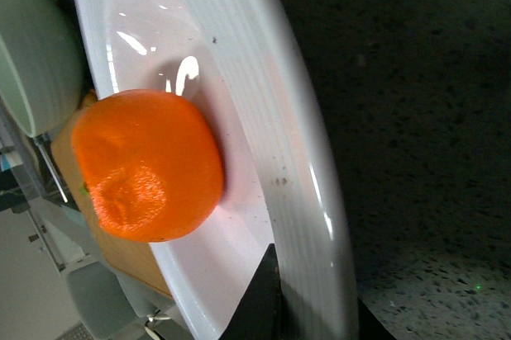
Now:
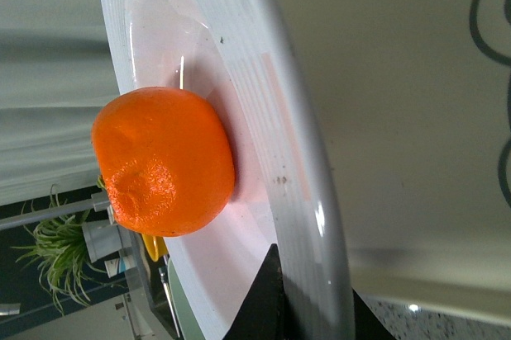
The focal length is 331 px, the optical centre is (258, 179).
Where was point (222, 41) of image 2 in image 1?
moved
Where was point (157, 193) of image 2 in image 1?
moved
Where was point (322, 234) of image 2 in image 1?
moved
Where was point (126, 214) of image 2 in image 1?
moved
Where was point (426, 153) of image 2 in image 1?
out of view
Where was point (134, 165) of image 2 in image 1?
moved
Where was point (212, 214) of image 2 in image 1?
moved
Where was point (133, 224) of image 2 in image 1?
moved
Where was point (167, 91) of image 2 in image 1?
moved
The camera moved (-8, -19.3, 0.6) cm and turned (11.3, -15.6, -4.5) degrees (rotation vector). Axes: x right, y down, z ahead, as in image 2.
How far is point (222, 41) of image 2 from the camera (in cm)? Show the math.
Match in image 1: it moved, so can't triangulate
Depth by eye ≈ 6.9 cm
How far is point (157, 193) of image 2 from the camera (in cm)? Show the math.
Match in image 1: it moved, so can't triangulate
Depth by eye ≈ 13.0 cm
